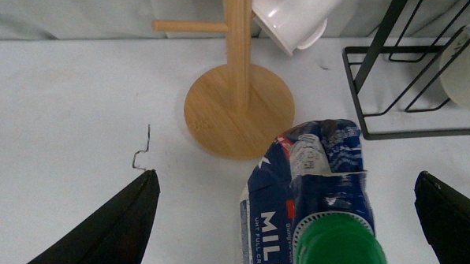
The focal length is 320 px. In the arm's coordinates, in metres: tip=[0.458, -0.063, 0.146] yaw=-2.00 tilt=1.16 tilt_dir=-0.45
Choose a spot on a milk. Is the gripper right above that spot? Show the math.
Milk: pixel (316, 228)
Going straight down, the gripper lands at: (257, 247)
Offset right in the picture ≈ 0.014 m
Offset up in the picture ≈ -0.013 m, ignoring height (the point only appears above the landing spot because of the viewpoint)
Picture right, in the arm's axes = (cos(yaw), sin(yaw)) = (cos(-2.00), sin(-2.00)) = (-0.416, -0.909)
Picture up, in the arm's axes = (-sin(yaw), cos(yaw)) = (0.909, -0.416)
Move = offset right · picture right + offset up · picture up = 0.014 · (-0.416, -0.909) + (-0.013) · (0.909, -0.416) = (-0.018, -0.007) m
New position = tip + move = (0.458, -0.063) + (-0.018, -0.007) = (0.440, -0.070) m
Length of the move = √((-0.018)² + (-0.007)²) = 0.019 m
Lined up (within 0.02 m)? 0.019 < 0.02, so yes
